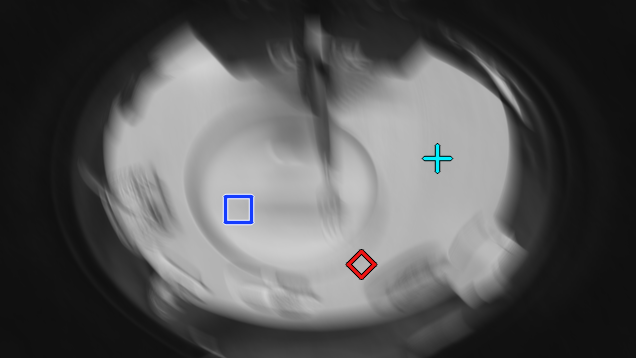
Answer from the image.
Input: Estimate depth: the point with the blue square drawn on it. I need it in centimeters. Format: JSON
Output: {"estimate_cm": 16.3}
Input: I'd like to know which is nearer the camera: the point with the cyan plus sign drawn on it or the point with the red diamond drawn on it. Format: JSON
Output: {"estimate": "point with the cyan plus sign drawn on it"}
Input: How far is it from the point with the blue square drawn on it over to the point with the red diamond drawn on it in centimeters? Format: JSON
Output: {"estimate_cm": 19.6}
